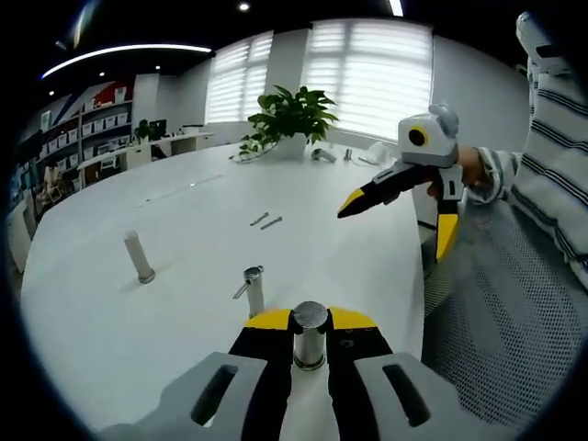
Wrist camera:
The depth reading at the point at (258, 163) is 74.0 centimetres.
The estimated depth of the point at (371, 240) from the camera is 31.9 centimetres.
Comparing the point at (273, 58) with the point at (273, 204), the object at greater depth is the point at (273, 58).
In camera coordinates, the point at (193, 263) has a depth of 22.0 centimetres.
